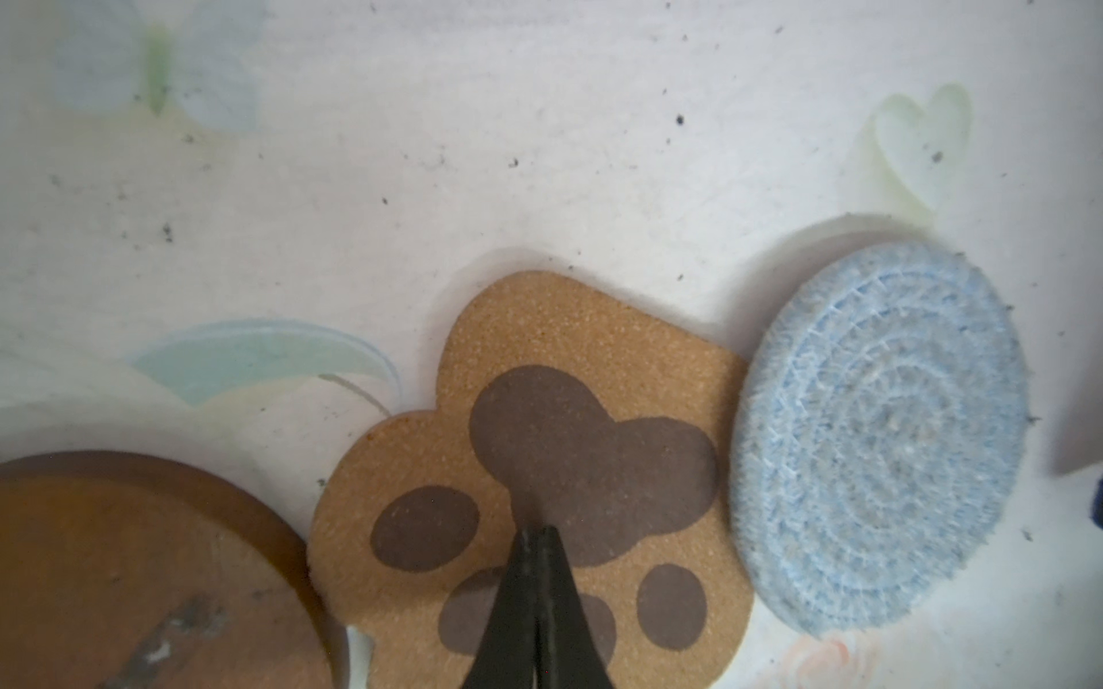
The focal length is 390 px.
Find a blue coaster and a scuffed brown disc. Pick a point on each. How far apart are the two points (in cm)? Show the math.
Blue coaster: at (882, 414), depth ~ 10.8 cm
Scuffed brown disc: at (155, 587), depth ~ 8.0 cm
Offset in the image plane ~ 17.8 cm
Depth offset = 10.8 - 8.0 = 2.8 cm
Total distance = sqrt(offset in the image plane**2 + depth offset**2) = sqrt(17.8**2 + 2.8**2) = 18.0 cm
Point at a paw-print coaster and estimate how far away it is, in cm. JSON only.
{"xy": [576, 432], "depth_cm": 9.7}
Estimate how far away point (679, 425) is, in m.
0.101
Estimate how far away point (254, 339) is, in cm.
8.9
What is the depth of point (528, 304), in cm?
9.2
